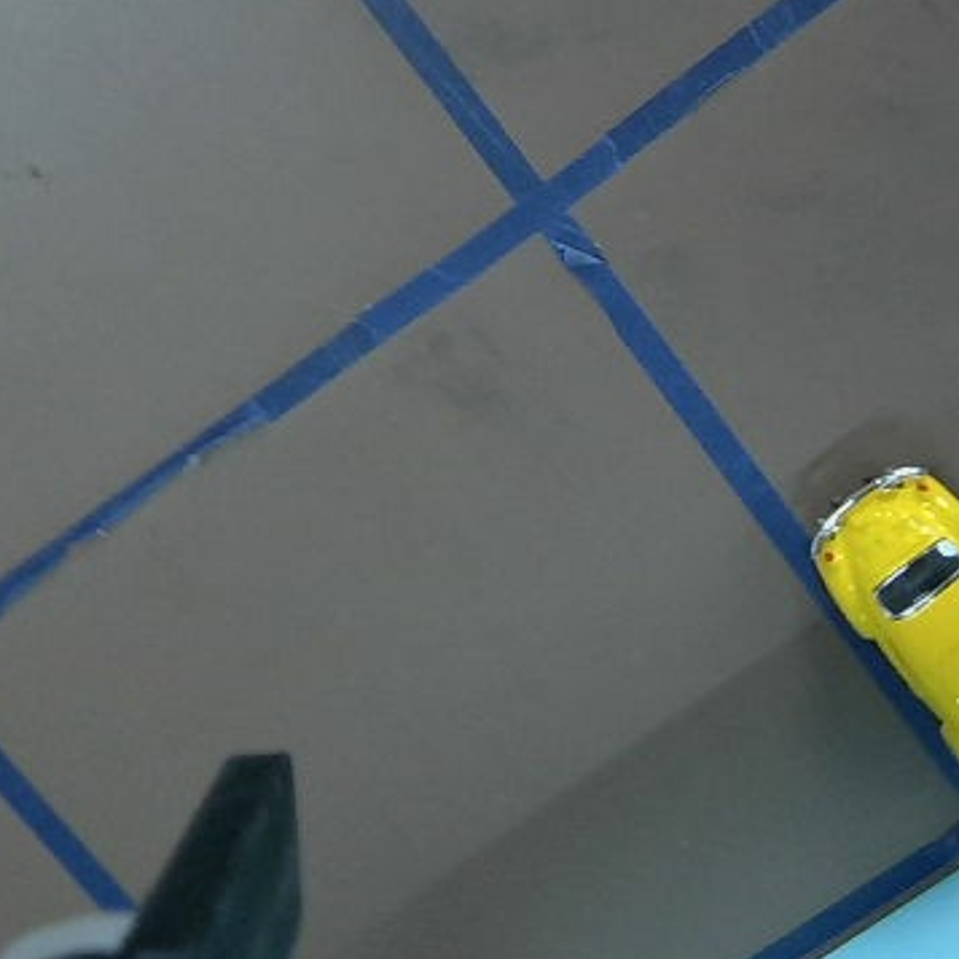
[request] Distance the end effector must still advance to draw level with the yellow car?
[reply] Close to 7.2 in.
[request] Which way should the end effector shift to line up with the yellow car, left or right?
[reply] right
